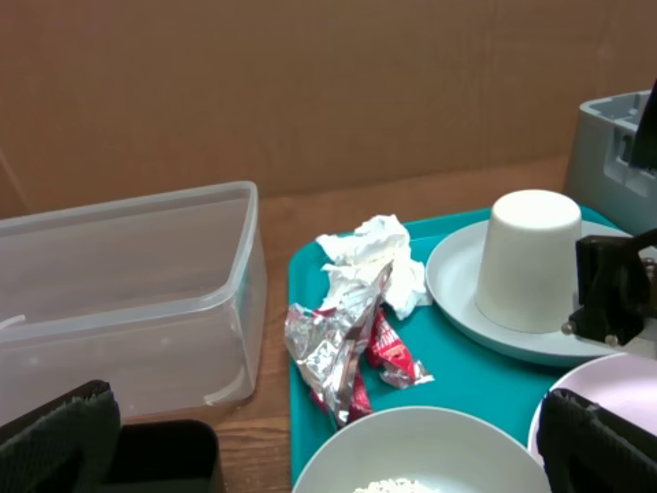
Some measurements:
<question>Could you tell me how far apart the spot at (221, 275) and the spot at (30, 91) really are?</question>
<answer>39.0 cm</answer>
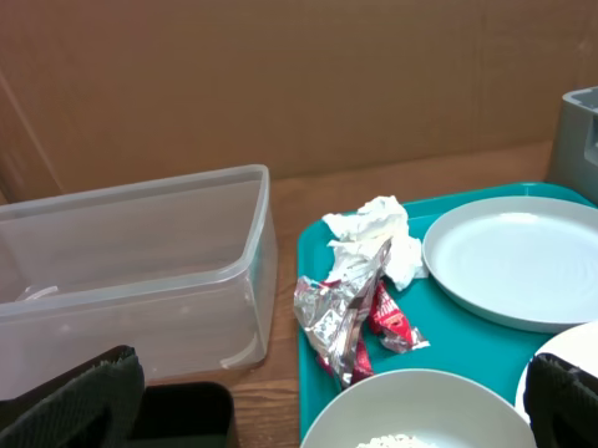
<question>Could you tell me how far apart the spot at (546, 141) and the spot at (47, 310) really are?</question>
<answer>63.2 cm</answer>
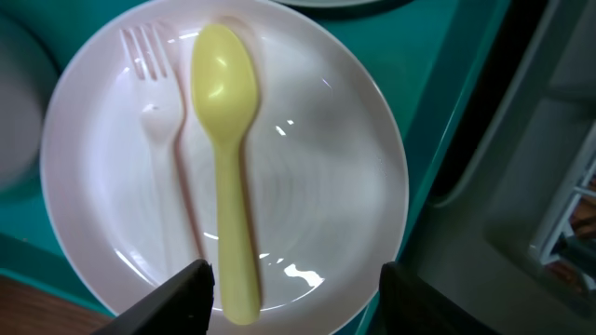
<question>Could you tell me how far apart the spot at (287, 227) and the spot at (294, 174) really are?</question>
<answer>3.0 cm</answer>
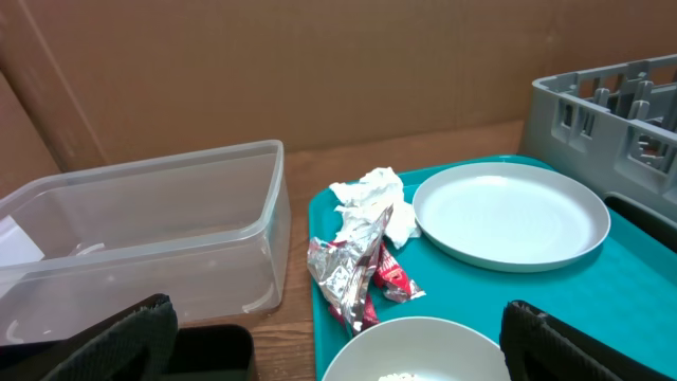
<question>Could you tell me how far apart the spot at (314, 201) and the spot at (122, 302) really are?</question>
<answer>22.5 cm</answer>
